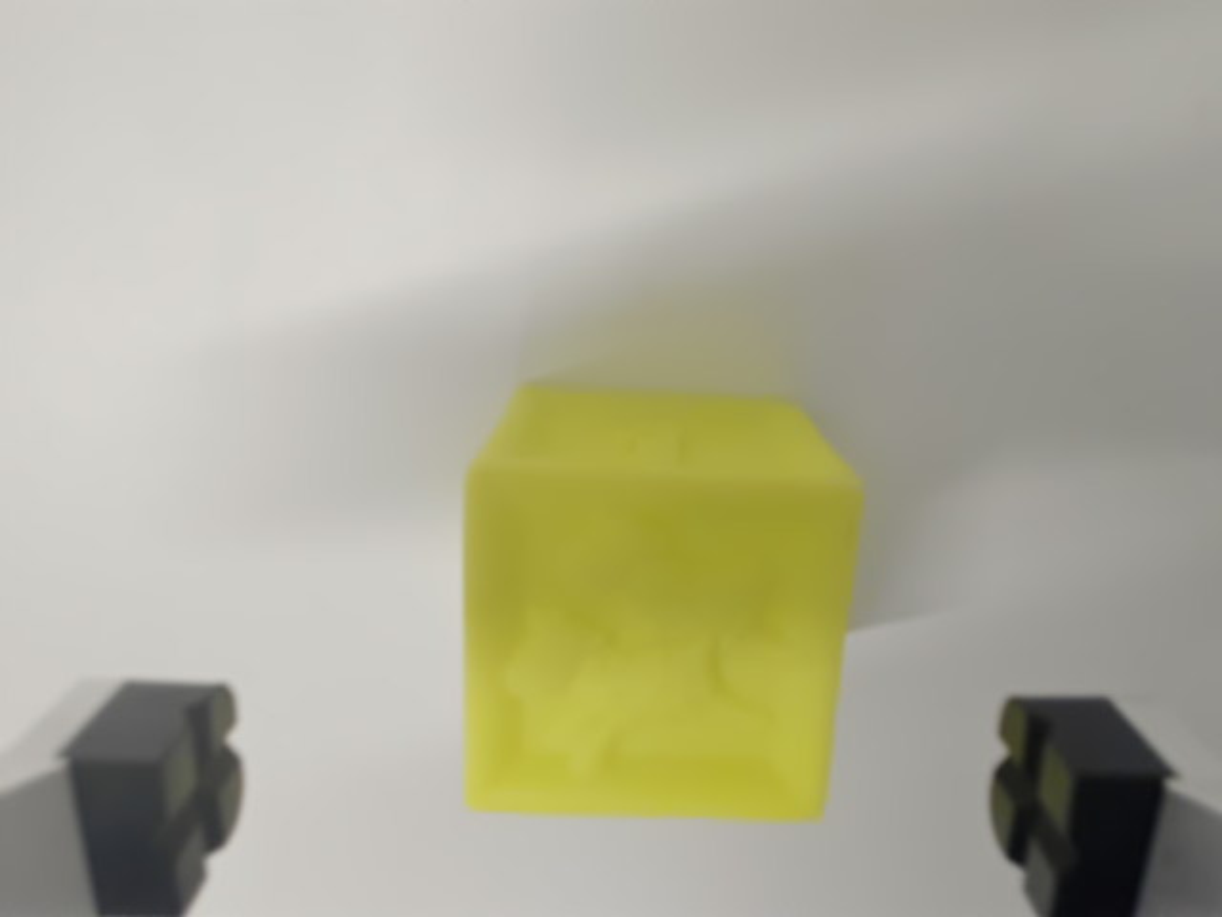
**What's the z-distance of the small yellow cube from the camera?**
The small yellow cube sits about 135 mm away.

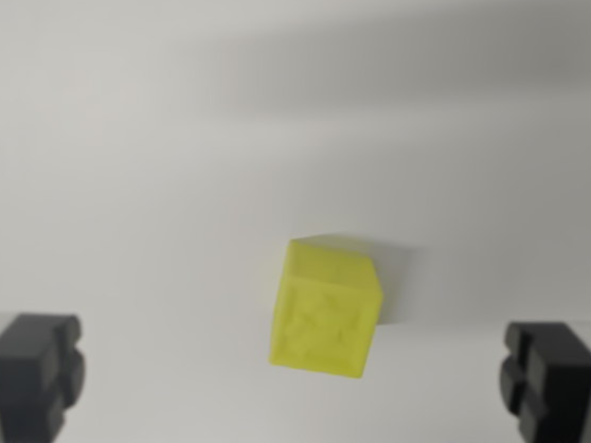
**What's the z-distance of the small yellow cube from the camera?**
The small yellow cube sits about 294 mm away.

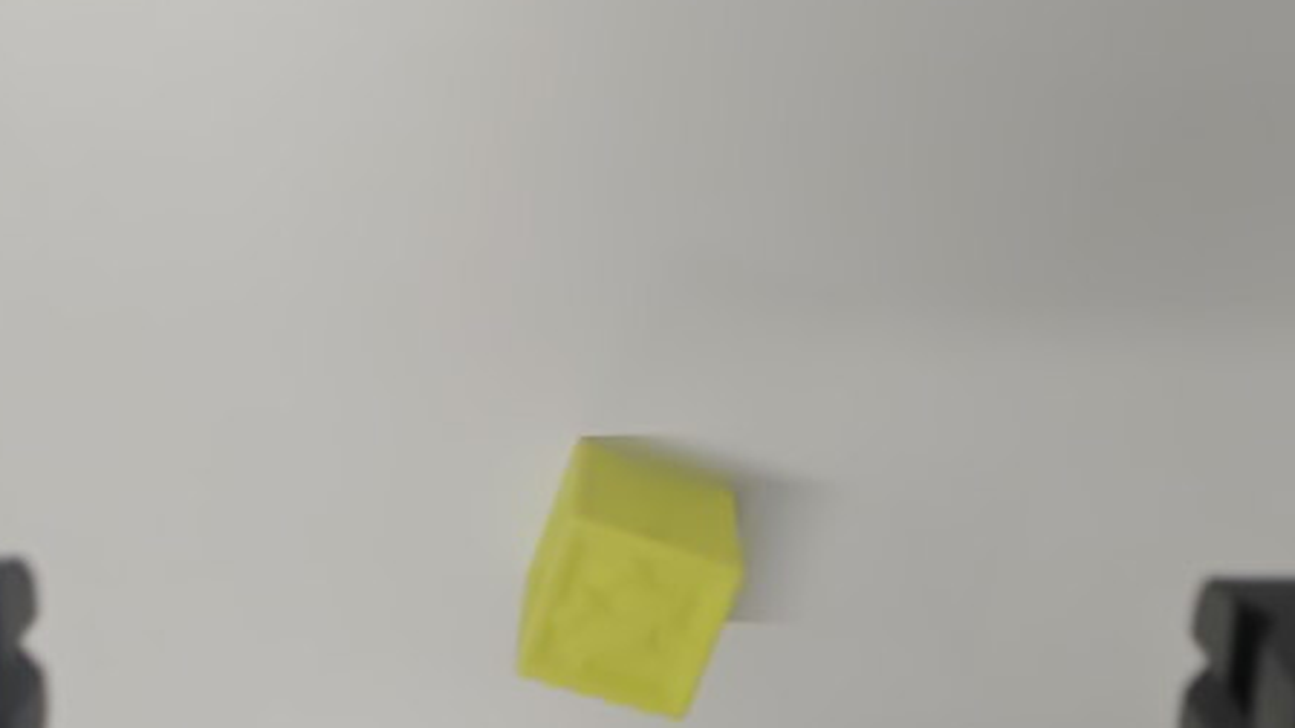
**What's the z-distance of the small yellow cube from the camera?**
The small yellow cube sits about 429 mm away.

